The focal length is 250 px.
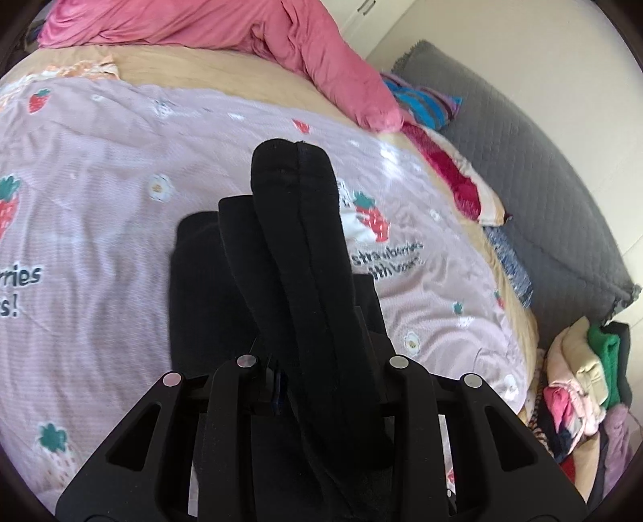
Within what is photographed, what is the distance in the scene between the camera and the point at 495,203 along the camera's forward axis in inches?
34.63

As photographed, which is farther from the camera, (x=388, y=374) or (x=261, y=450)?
(x=261, y=450)

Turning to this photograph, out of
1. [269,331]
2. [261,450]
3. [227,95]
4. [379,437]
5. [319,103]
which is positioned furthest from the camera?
[319,103]

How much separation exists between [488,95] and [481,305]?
1351mm

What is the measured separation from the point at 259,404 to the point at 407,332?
0.29 m

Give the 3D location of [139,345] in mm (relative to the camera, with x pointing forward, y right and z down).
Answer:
(154, -150, 74)

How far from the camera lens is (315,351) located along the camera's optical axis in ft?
0.24

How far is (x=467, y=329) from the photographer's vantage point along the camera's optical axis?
1.252 feet

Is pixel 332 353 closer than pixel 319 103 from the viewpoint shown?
Yes

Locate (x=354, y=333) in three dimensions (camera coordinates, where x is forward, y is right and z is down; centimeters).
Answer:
(7.7, 1.1, 2.5)

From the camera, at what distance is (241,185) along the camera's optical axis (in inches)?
11.67

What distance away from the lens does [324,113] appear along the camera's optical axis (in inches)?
25.12

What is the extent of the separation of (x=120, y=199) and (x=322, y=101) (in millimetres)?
724

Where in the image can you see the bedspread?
(101, 241)

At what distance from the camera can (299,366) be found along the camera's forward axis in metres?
0.08

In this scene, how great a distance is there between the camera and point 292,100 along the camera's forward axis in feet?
1.89

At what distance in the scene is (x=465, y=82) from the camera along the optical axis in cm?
108.3

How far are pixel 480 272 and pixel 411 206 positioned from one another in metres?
0.26
